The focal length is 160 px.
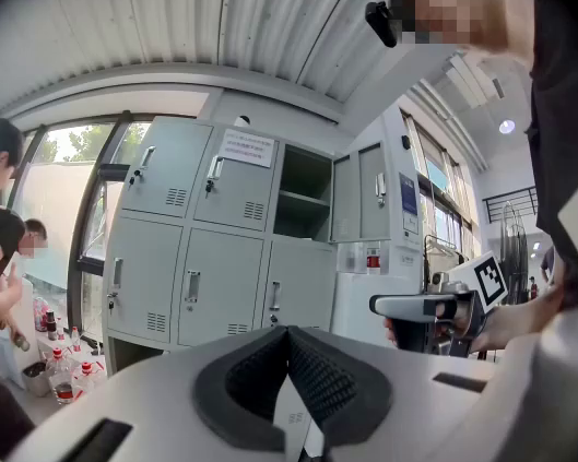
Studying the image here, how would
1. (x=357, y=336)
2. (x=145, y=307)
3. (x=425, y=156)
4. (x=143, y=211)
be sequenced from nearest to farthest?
(x=145, y=307) → (x=143, y=211) → (x=357, y=336) → (x=425, y=156)

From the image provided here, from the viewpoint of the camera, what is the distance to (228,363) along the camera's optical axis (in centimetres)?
5.7

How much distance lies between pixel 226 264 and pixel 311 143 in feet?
4.199

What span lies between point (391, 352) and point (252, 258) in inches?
21.72

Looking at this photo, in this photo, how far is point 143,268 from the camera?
44.5 centimetres

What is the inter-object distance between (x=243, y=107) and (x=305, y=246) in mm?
1332

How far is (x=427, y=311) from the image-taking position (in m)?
0.149

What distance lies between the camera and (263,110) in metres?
1.277

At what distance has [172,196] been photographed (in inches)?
20.58

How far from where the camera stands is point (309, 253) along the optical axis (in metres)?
0.651

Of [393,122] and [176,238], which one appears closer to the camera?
[176,238]

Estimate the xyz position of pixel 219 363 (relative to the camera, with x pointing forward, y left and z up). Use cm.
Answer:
(5.5, 3.1, -5.8)

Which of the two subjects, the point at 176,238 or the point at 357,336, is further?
the point at 357,336

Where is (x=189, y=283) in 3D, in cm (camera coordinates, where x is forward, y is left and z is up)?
(49.0, 34.0, -17.5)

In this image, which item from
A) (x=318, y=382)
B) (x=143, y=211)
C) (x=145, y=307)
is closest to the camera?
(x=318, y=382)

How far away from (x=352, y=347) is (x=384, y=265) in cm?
85.8

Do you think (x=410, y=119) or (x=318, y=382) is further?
(x=410, y=119)

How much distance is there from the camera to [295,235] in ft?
3.248

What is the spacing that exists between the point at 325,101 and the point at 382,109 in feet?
1.735

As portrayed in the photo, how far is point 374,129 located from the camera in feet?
5.616

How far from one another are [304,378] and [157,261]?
0.606 metres

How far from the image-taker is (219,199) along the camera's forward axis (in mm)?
578

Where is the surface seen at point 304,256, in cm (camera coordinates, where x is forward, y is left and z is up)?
(64.1, -6.1, -9.8)
